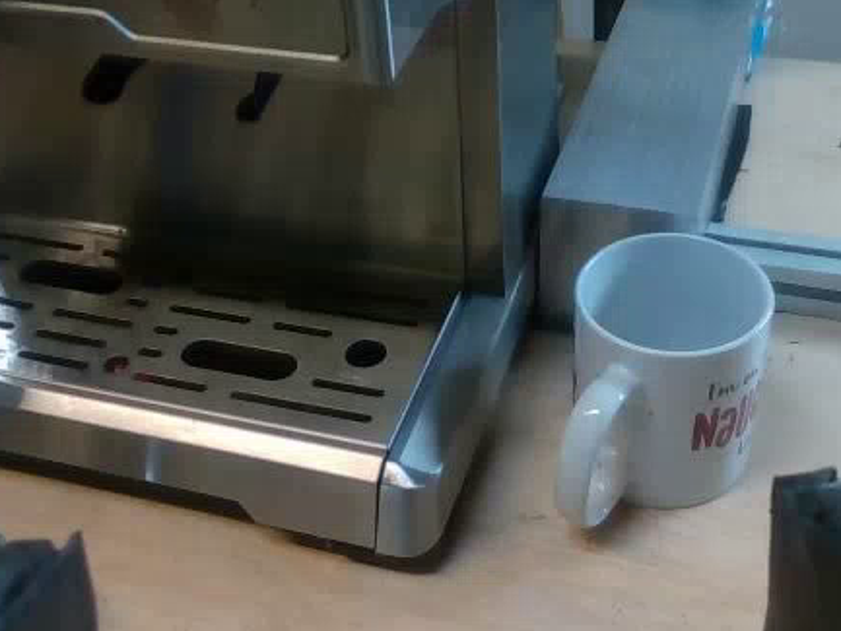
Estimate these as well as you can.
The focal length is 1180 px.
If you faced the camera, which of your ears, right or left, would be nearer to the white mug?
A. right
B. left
B
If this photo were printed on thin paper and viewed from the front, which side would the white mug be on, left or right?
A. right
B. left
A
